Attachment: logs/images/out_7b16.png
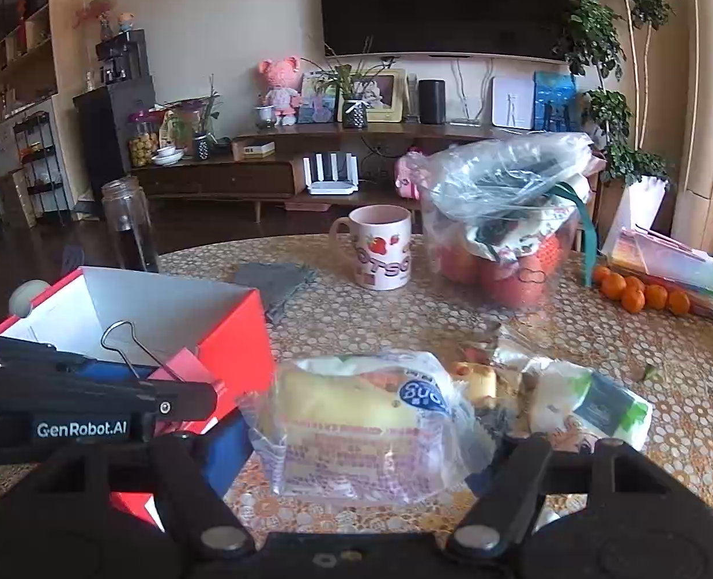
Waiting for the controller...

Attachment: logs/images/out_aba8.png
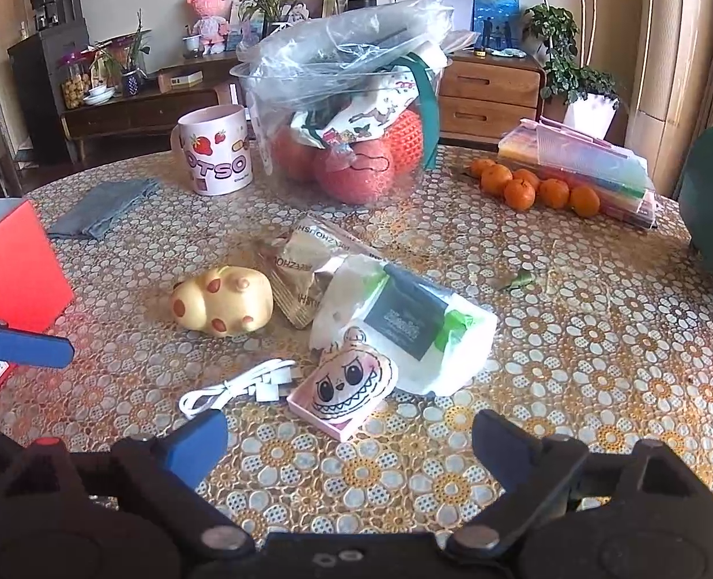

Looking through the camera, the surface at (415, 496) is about 20.2 centimeters away.
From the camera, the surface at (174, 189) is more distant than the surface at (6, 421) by 27.8 centimeters.
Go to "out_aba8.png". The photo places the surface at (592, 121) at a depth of 136.1 centimeters.
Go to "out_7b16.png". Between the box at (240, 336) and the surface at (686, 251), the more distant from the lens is the surface at (686, 251).
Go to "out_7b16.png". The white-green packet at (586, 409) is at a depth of 31.4 centimeters.
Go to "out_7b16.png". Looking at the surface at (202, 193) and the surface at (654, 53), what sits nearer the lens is the surface at (654, 53).
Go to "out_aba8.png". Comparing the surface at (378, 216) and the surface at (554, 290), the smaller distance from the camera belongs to the surface at (554, 290).
